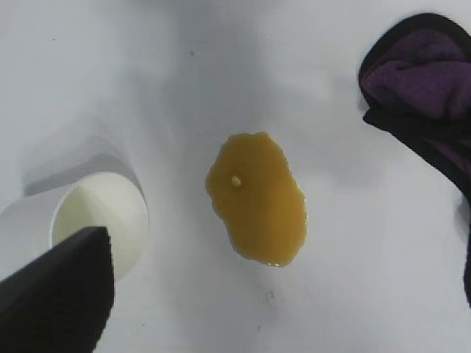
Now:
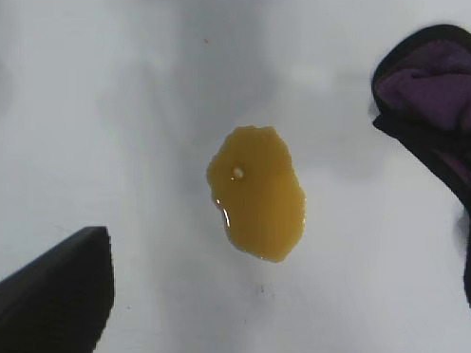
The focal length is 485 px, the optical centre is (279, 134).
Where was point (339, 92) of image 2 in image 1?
[327, 91]
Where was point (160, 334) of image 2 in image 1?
[176, 348]
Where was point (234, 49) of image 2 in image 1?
[220, 59]
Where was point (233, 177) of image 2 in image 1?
[231, 186]
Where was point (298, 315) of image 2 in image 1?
[309, 317]
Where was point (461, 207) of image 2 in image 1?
[460, 194]
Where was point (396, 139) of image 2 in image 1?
[388, 133]
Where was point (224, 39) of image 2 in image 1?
[210, 49]
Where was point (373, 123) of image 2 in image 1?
[364, 119]
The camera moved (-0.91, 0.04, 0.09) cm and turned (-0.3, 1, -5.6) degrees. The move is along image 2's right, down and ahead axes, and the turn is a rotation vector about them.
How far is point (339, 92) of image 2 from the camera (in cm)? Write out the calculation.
Match in image 1: (327, 91)
Lens distortion: small
Corrected for the turn = (327, 91) rotated by (0.3, -1, 5.6) degrees = (323, 93)
Disparity in x = 323 - 339 = -16 px
Pixels from centre = 323 - 279 = 44 px
Depth = (focal length · move right - pixels from centre · move ahead) / disparity = (485 · (-0.91) - 44 · 0.09) / (-16) = (-441.35 - 3.96) / (-16) = -445.31 / (-16) = 27.8 cm
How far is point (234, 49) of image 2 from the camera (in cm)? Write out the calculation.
Match in image 1: (220, 59)
Lens distortion: small
Corrected for the turn = (220, 59) rotated by (0.3, -1, 5.6) degrees = (219, 50)
Disparity in x = 219 - 234 = -15 px
Pixels from centre = 219 - 279 = -60 px
Depth = (focal length · move right - pixels from centre · move ahead) / disparity = (485 · (-0.91) - (-60) · 0.09) / (-15) = (-441.35 - (-5.4)) / (-15) = -435.95 / (-15) = 29.1 cm
